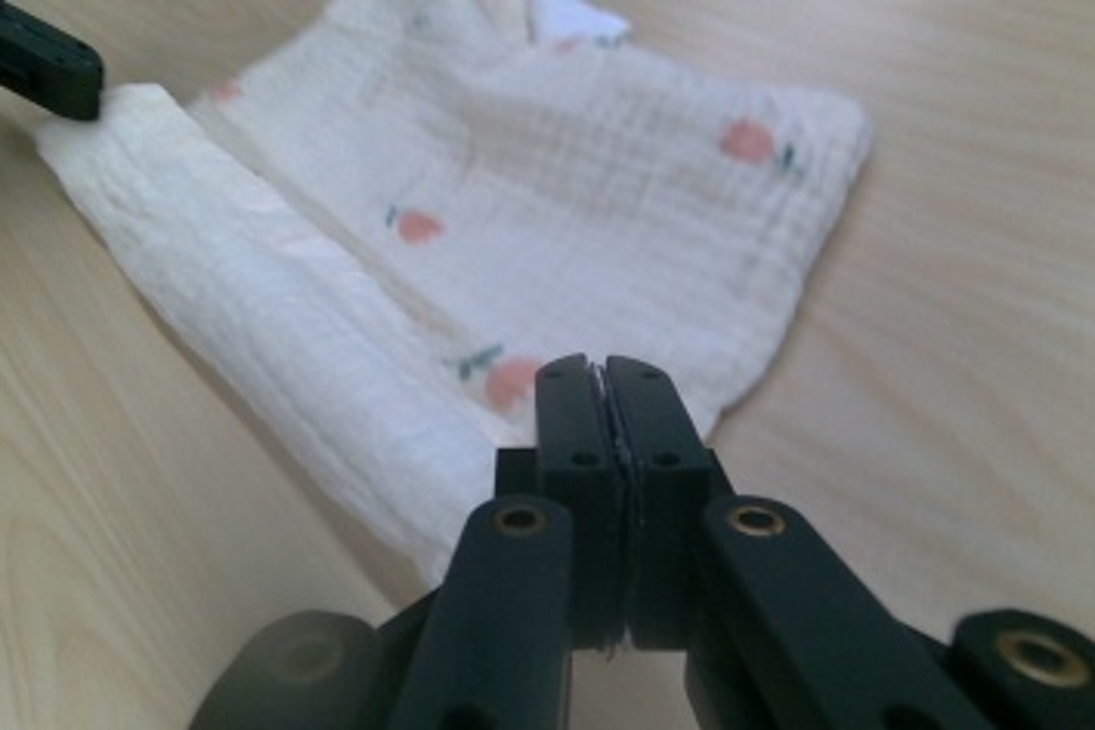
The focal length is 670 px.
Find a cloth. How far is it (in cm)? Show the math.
Position in the image: (462, 199)
Endpoints: (214, 366), (737, 84)
Span in the image = √((737 − 214)² + (366 − 84)²) = 594 px
Real span ≈ 20.0 cm
Distance = focal length × real span ÷ span in the image = 670 × 20.0 ÷ 594 = 22.6 cm
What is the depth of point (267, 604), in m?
0.158
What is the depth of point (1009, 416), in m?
0.152
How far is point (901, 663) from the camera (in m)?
0.051
